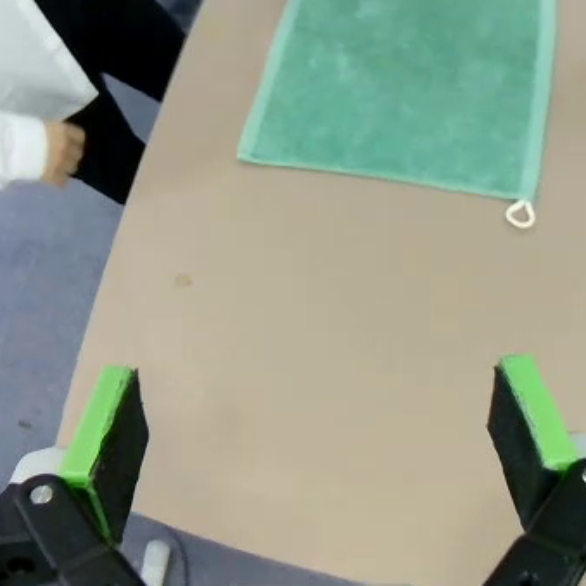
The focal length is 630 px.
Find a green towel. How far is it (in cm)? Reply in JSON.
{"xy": [410, 64], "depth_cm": 71.9}
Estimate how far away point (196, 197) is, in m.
0.711
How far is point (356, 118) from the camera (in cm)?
70.7
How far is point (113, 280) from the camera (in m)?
0.695
